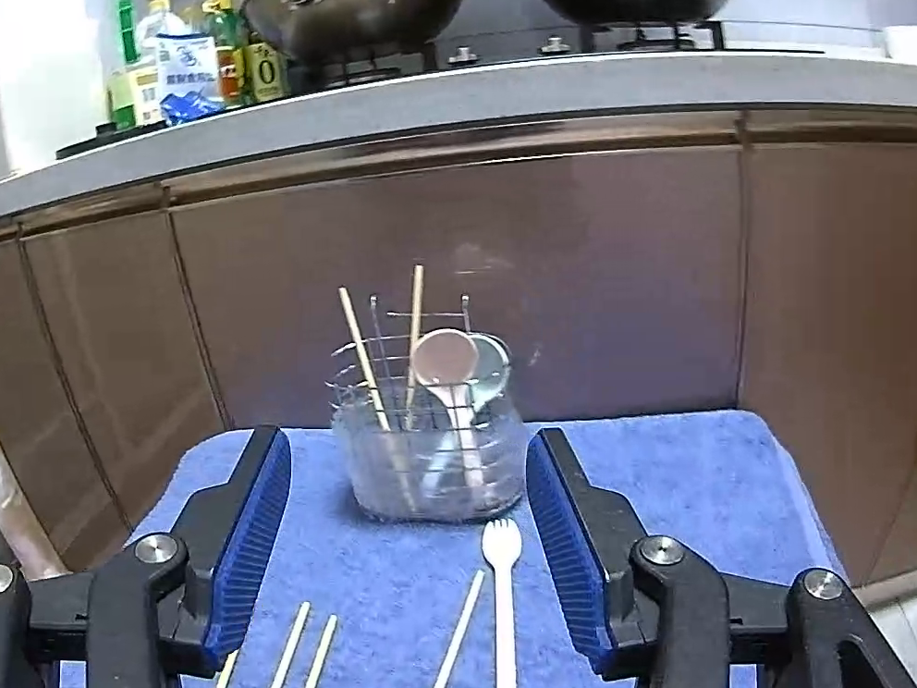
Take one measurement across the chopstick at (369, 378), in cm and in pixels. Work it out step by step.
Actual size ≈ 12.1 cm
Edge pixels: (340, 287), (386, 431)
Size in the image = √((386 - 340)² + (431 - 287)²) = 151 px
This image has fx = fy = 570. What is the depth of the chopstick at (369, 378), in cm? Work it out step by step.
Depth = focal length · actual size / size in the image = 570 · 12.1 / 151 = 45.7 cm
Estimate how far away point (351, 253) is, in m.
0.526
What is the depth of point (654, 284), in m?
0.481
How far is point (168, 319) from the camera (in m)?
0.596
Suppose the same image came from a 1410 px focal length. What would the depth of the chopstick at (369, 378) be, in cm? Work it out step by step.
Depth = focal length · actual size / size in the image = 1410 · 12.1 / 151 = 113.0 cm
